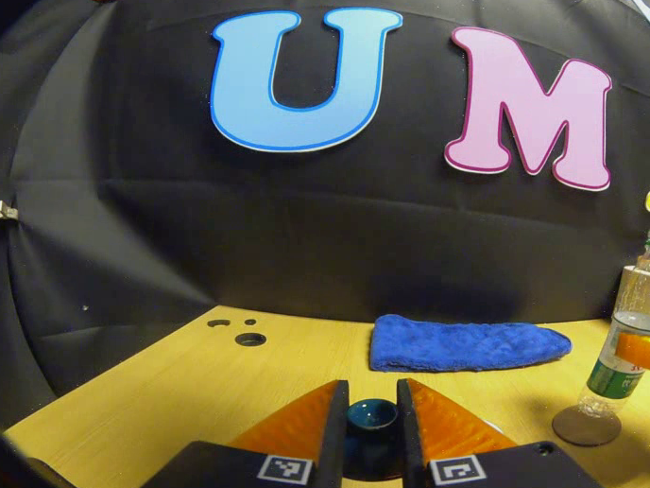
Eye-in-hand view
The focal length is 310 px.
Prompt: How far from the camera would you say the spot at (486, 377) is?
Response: 35 cm.

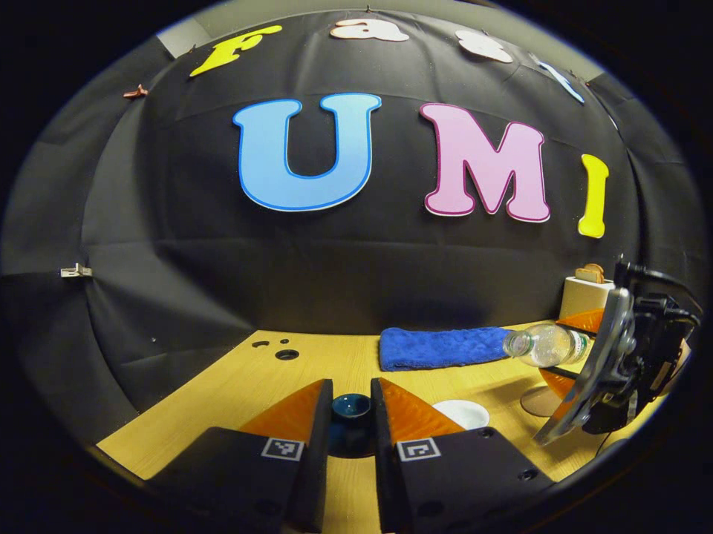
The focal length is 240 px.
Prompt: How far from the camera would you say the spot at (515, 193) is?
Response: 44 cm.

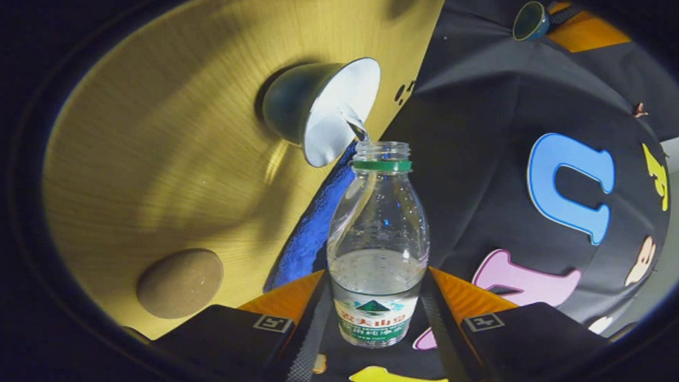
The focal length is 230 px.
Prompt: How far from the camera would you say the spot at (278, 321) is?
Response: 8 cm.

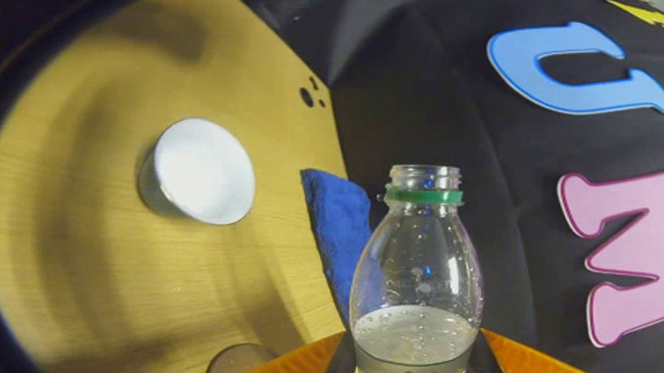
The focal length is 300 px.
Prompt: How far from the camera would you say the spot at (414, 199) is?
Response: 11 cm.

